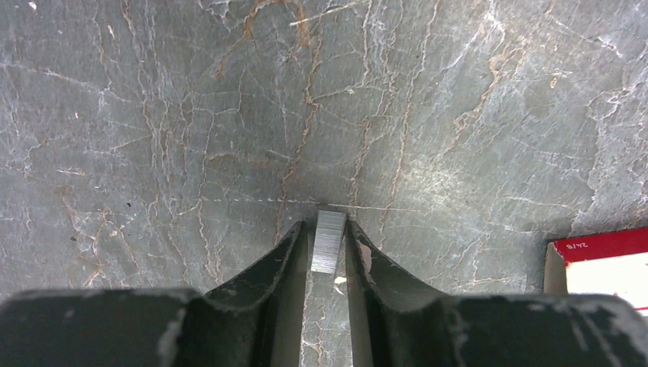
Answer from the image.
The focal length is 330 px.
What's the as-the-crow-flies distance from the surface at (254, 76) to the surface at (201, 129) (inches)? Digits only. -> 1.2
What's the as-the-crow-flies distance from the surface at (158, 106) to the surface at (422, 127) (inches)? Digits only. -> 4.1
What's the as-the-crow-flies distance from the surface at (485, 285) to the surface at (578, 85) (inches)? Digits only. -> 3.8
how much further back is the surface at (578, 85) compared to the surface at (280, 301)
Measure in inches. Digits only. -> 2.1
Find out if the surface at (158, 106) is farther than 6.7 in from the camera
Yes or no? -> no
